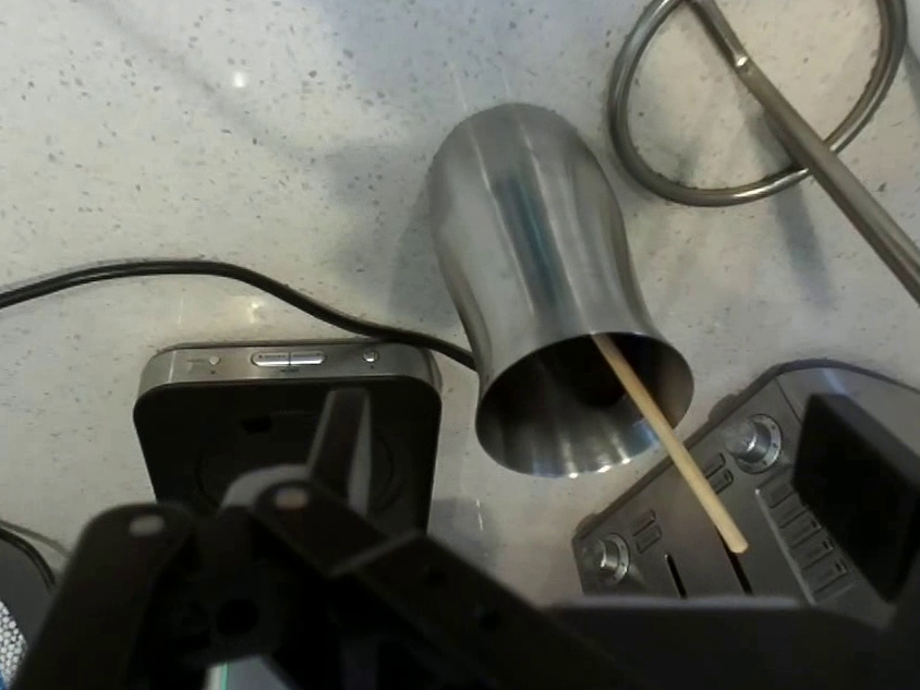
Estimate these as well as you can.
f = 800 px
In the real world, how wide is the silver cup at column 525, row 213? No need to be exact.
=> Roughly 0.07 metres
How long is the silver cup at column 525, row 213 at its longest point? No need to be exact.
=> Roughly 0.17 metres
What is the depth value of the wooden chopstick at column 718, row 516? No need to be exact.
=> Roughly 0.29 metres
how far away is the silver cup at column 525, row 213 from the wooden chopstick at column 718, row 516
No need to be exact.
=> Roughly 0.14 metres
